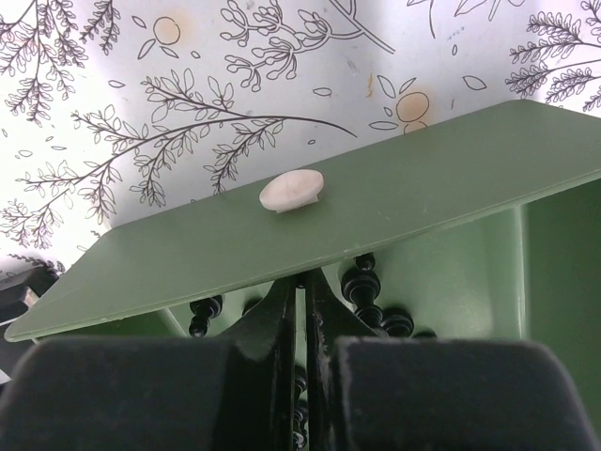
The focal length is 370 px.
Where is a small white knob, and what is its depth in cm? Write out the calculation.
Location: (293, 190)
Edges: (260, 200), (323, 179)
Apparent span = √((323 - 260)² + (200 - 179)²) = 66 px
Physical span ≈ 2.1 cm
Distance = focal length · physical span / apparent span = 370 · 2.1 / 66 = 11.8 cm
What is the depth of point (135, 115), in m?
0.141
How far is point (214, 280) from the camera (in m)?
0.099
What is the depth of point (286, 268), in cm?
9.4
